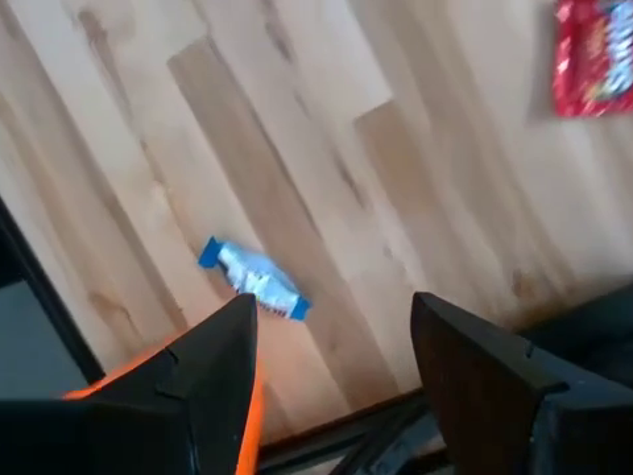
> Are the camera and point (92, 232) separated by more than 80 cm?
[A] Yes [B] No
B
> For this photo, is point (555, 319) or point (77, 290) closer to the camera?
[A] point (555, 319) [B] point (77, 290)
A
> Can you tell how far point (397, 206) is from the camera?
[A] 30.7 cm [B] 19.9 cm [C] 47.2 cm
A
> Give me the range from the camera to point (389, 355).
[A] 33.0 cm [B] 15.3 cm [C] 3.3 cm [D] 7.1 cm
A
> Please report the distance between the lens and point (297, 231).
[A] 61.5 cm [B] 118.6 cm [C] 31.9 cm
C
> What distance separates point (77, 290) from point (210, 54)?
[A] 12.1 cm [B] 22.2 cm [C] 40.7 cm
B
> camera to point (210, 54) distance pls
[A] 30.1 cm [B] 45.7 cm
A
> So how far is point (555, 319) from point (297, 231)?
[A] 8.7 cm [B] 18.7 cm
B
